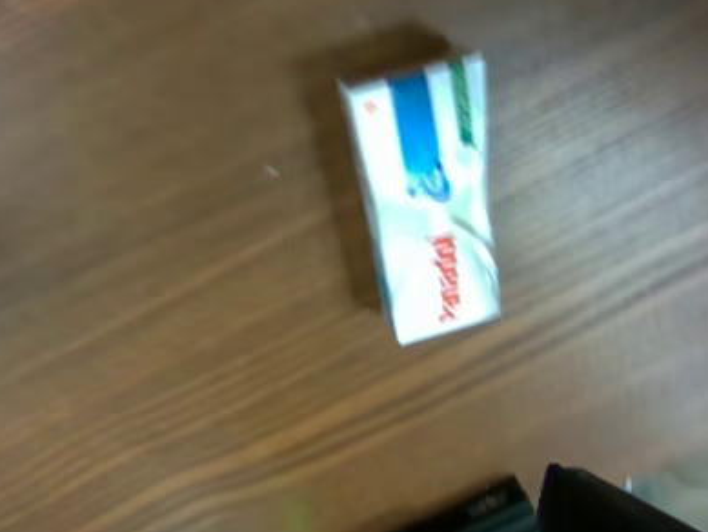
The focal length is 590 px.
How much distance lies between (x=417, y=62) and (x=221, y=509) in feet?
0.866

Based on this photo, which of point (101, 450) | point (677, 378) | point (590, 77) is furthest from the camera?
point (677, 378)

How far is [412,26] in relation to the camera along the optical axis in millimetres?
238

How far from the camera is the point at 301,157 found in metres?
0.250

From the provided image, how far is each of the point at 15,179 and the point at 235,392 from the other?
0.483 ft

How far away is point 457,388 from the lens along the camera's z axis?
0.337m

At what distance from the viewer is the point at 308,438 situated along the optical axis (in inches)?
12.88

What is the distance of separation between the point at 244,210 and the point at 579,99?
154 millimetres

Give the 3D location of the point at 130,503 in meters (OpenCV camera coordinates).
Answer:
(-0.126, 0.134, 0.317)

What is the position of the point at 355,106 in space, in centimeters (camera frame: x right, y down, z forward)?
(0.0, -5.9, 22.2)

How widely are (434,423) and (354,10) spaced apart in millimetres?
226

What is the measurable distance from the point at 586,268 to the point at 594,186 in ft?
0.149

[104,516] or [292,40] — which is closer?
[292,40]

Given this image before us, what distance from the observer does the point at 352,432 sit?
1.093 feet

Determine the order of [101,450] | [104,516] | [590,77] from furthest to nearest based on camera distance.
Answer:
1. [104,516]
2. [101,450]
3. [590,77]

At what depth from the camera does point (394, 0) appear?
23.1cm

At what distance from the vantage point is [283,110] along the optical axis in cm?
23.9

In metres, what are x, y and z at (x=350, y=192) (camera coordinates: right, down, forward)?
(-0.003, -0.032, 0.263)

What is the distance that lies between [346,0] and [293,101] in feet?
0.138

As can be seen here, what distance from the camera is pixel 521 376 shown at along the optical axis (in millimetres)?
345

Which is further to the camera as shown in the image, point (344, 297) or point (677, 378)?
point (677, 378)

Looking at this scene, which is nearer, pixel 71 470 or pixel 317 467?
pixel 71 470

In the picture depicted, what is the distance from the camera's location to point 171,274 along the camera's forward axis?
25.9 cm
